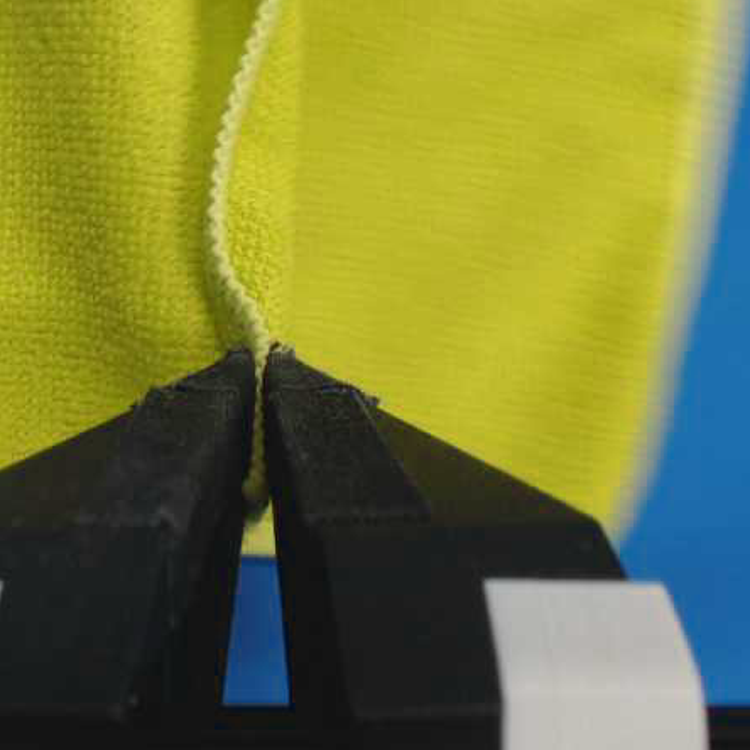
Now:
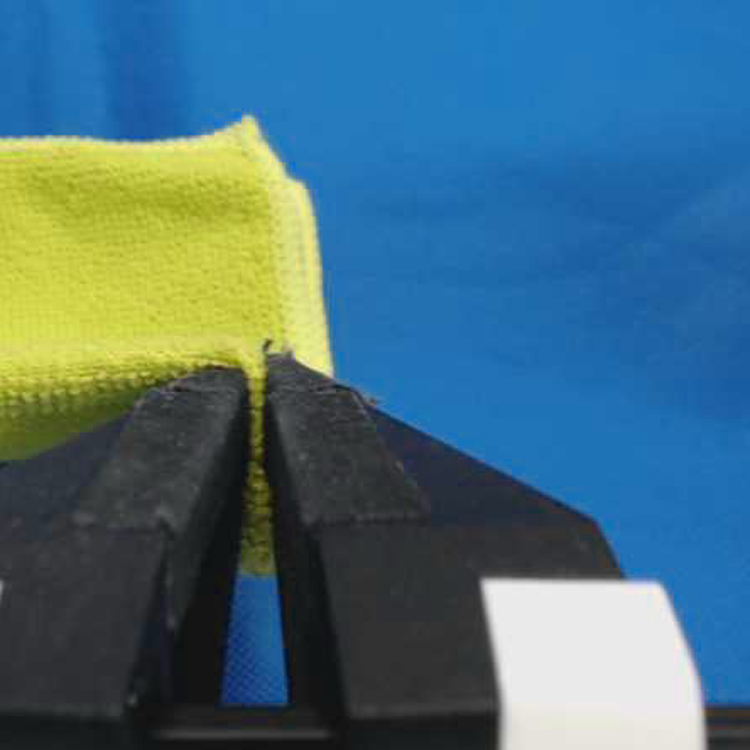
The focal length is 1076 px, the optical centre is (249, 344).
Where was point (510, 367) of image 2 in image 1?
out of view
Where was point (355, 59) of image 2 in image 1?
out of view
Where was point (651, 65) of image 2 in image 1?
out of view
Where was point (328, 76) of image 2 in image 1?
out of view
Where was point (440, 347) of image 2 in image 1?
out of view
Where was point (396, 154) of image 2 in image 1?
out of view
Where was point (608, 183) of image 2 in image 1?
out of view
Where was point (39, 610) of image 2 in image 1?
on the gripper
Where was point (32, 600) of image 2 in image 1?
on the gripper
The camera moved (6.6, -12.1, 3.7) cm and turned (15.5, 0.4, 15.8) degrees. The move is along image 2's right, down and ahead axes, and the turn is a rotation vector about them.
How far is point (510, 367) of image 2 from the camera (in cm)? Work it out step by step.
In image 1: out of view, so can't triangulate
Depth by eye ≈ 19.2 cm
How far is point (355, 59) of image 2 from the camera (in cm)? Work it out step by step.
In image 1: out of view, so can't triangulate
Depth by eye ≈ 20.6 cm
